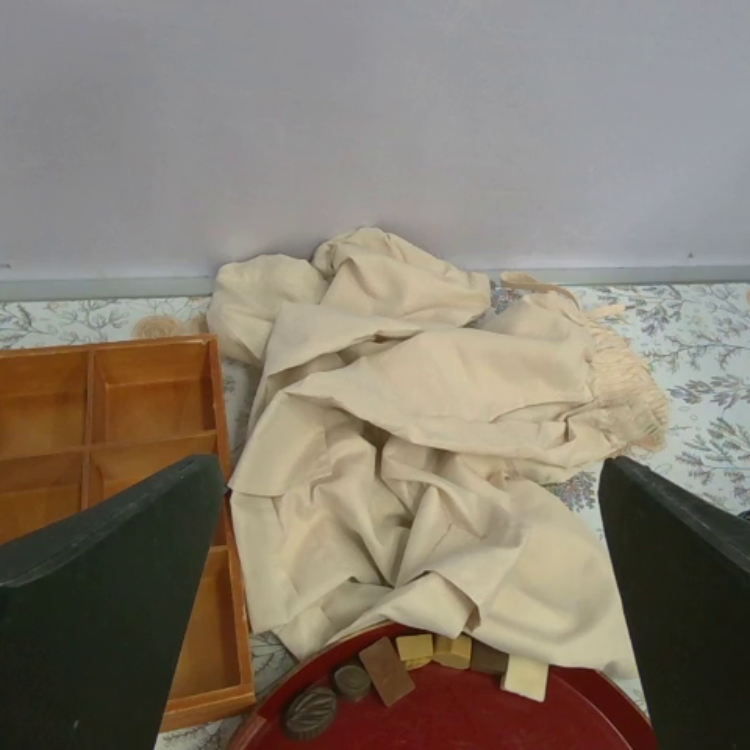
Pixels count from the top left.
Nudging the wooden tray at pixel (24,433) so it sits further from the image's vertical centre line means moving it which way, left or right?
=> Left.
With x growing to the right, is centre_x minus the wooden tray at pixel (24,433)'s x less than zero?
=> No.
